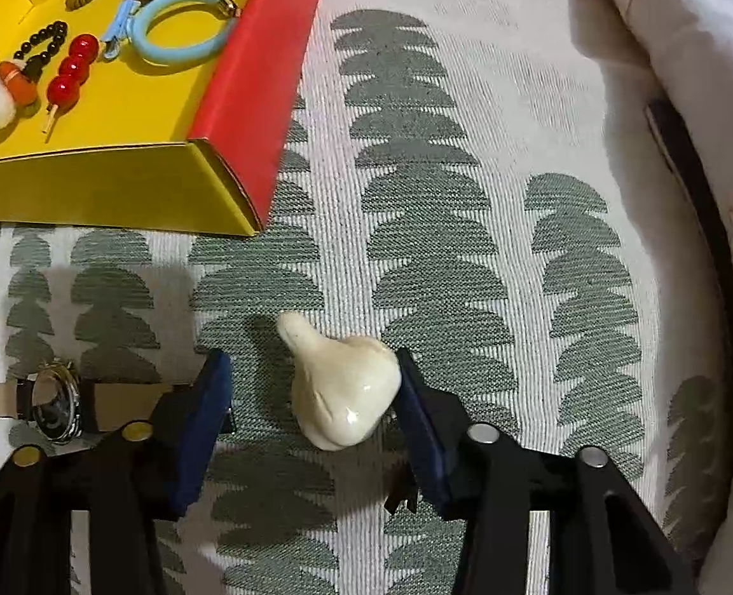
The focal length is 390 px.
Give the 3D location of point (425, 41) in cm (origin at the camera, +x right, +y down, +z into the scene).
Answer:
(3.2, -11.8, 15.5)

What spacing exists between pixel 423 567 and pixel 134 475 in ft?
0.357

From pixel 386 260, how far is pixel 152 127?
11.5 centimetres

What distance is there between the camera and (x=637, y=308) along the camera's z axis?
0.139 meters

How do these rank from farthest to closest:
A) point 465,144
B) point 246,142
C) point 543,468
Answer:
point 465,144 → point 246,142 → point 543,468

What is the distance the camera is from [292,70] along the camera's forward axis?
0.132 meters

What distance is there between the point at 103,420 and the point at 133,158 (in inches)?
4.14

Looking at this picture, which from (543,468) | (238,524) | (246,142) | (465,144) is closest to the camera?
(543,468)

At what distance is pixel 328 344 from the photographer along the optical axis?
0.347ft

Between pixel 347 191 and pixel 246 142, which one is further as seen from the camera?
pixel 347 191

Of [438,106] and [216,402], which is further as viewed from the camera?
[438,106]

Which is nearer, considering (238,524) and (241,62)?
(241,62)

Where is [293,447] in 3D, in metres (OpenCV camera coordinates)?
(-0.024, 0.052, 0.127)

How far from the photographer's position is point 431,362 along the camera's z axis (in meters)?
0.131

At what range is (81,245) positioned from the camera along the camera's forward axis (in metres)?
0.136

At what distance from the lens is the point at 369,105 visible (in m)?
0.148

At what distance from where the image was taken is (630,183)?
0.510 ft

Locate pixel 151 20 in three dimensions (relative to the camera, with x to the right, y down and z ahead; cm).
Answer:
(-10.8, -14.5, 14.5)

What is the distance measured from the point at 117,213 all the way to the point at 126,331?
4.7 centimetres

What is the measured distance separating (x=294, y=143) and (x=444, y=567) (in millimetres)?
171

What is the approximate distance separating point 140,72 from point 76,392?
0.157 meters

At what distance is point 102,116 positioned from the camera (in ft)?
0.473

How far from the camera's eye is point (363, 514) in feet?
0.404
